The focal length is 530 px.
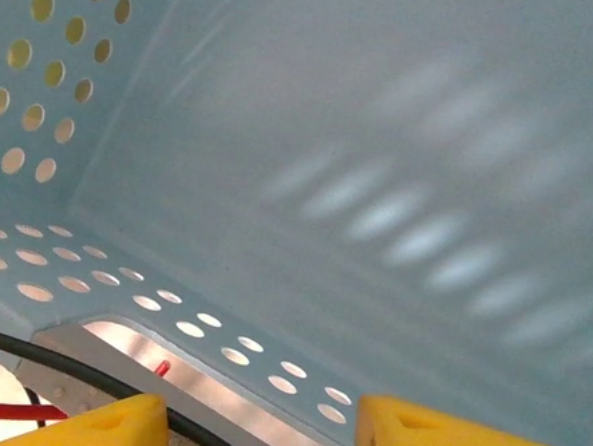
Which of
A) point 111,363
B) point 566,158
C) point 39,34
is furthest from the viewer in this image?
point 566,158

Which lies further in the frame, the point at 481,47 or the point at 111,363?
the point at 481,47

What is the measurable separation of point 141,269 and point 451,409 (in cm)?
10.9

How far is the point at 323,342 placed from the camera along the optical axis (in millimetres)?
175

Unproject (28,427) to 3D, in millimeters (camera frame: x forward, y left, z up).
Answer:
(190, 100, -77)

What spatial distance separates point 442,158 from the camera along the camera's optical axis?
0.17 metres

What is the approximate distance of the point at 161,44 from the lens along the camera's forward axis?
18.9cm

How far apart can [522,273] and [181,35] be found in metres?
0.14

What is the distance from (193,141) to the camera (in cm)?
18.6

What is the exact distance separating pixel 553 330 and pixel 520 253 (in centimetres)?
2.5

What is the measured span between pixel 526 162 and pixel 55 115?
0.491 feet

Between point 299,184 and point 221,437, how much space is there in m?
0.10

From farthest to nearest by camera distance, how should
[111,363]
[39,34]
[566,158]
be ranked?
[566,158], [39,34], [111,363]

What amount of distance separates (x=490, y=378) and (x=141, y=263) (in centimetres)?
12.0

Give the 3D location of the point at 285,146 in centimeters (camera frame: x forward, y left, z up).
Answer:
(18.1, 0.4, 2.6)

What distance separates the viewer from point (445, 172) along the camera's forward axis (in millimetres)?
172

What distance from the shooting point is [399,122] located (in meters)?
0.17

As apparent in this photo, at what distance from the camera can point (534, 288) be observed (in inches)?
6.52

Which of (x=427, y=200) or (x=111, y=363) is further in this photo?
(x=427, y=200)

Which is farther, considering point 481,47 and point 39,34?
point 481,47

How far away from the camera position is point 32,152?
0.16 m

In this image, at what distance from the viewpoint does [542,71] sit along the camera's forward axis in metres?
0.17

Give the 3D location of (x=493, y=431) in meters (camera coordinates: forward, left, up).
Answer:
(0.078, -0.028, -0.030)
